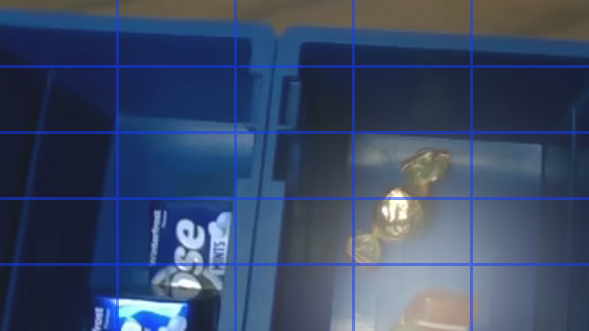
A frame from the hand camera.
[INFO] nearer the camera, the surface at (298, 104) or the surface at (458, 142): The surface at (298, 104).
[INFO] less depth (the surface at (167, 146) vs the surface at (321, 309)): The surface at (321, 309).
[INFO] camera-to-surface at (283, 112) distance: 17.5 centimeters.
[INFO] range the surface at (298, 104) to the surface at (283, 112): 0.6 centimeters.
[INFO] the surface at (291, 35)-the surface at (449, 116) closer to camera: The surface at (291, 35).
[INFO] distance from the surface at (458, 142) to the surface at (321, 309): 8.9 centimeters.
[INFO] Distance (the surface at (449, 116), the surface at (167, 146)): 12.1 centimeters.
